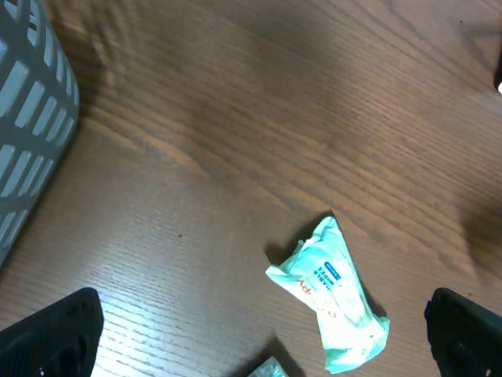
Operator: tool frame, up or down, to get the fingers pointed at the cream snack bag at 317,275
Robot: Down.
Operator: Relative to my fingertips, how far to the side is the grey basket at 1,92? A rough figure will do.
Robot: 10 cm to the left.
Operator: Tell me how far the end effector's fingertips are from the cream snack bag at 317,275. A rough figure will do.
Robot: 19 cm.
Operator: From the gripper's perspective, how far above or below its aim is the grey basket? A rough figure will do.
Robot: 5 cm up.
